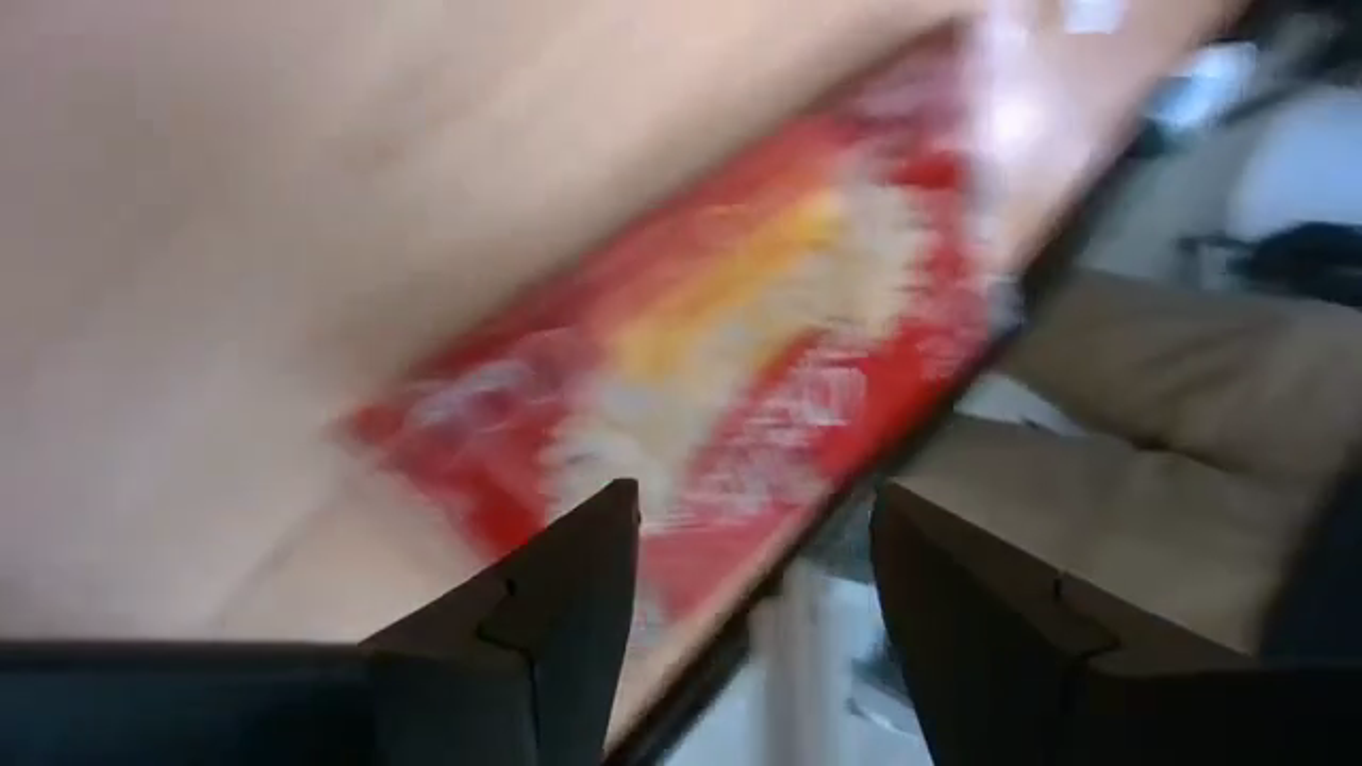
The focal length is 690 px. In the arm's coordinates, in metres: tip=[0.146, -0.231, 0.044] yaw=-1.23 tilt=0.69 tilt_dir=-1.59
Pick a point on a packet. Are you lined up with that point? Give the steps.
Packet: at (703, 405)
Going straight down, the gripper lands at: (576, 369)
Error right in the picture: about 0.032 m
Error up in the picture: about -0.022 m
Picture right, in the arm's axes = (cos(yaw), sin(yaw)) = (cos(-1.23), sin(-1.23)) = (0.334, -0.942)
Picture up, in the arm's axes = (-sin(yaw), cos(yaw)) = (0.942, 0.334)
Move = error right * picture right + error up * picture up = 0.032 * (0.334, -0.942) + (-0.022) * (0.942, 0.334) = (-0.010, -0.037) m
Target = tip + move = (0.146, -0.231) + (-0.010, -0.037) = (0.136, -0.268) m
Distance to move = sqrt((-0.010)^2 + (-0.037)^2) = 0.038 m
Lined up (within 0.02 m)? 0.038 >= 0.02, so no
